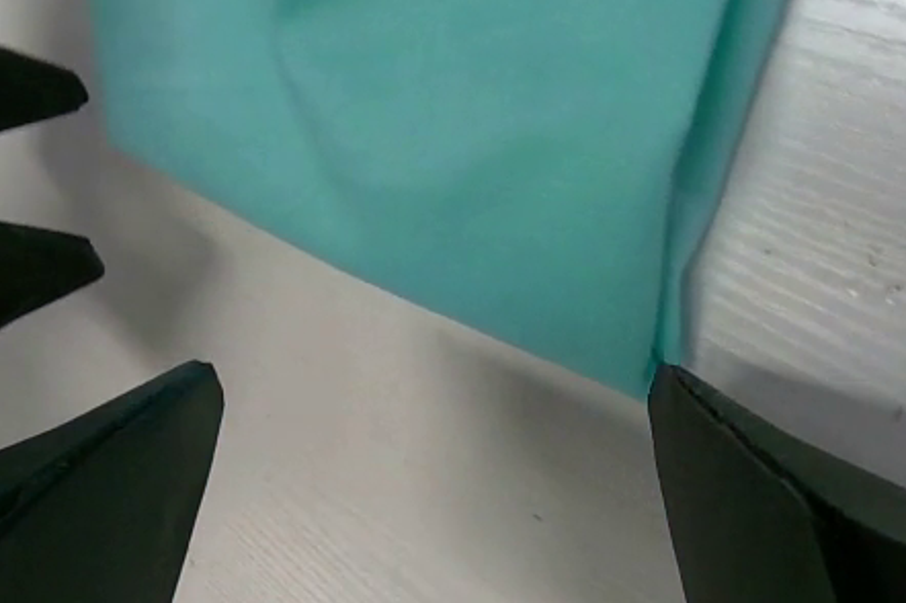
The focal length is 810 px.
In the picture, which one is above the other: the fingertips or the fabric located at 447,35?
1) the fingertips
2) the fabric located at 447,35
2)
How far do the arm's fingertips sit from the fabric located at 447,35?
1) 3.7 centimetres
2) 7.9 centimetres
2)
